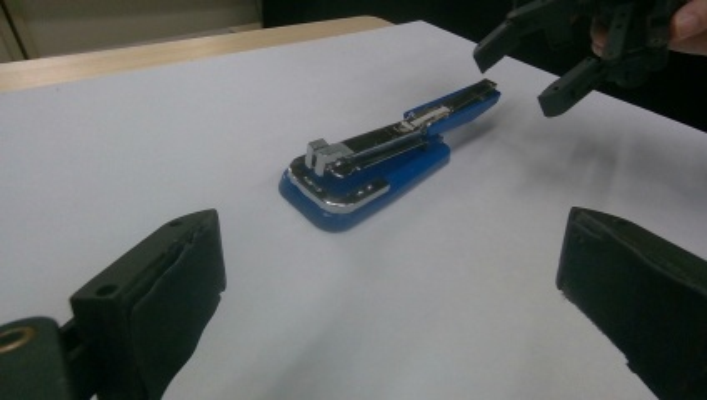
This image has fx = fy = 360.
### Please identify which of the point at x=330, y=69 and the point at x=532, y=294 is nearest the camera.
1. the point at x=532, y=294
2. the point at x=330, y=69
1

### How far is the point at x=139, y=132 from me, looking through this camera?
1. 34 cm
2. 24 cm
2

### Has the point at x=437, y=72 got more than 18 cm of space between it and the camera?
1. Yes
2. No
1

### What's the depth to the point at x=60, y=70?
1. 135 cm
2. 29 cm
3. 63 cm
2

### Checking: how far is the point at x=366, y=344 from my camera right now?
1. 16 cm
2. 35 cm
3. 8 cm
1

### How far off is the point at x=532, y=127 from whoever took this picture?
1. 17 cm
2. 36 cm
2

